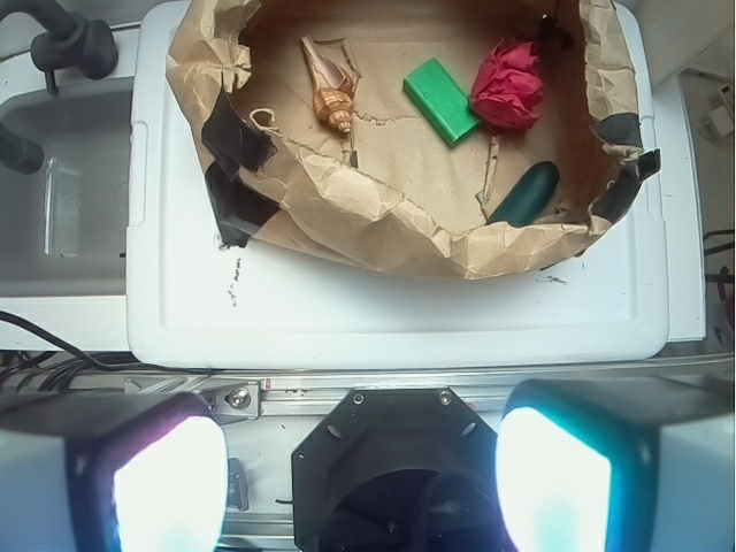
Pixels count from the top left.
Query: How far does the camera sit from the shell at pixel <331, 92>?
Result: 27.0 cm
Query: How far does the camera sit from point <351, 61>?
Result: 28.9 cm
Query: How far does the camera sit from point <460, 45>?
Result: 28.8 cm
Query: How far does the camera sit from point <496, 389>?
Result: 28.1 cm
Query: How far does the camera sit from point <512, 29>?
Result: 28.2 cm
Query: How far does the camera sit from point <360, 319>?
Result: 28.0 cm
